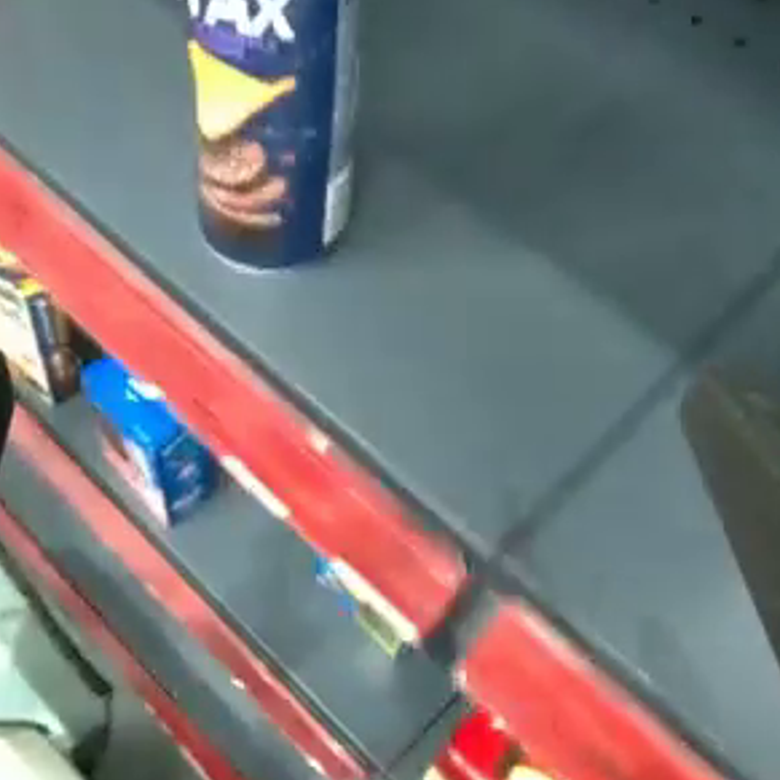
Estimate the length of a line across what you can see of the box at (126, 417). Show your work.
Real size ≈ 15.0 cm
Edges: (85, 368), (198, 504)
Size in the image = √((198 - 85)² + (504 - 368)²) = 177 px
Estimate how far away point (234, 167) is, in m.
0.323
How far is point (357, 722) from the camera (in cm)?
68.0
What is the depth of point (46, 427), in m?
0.820
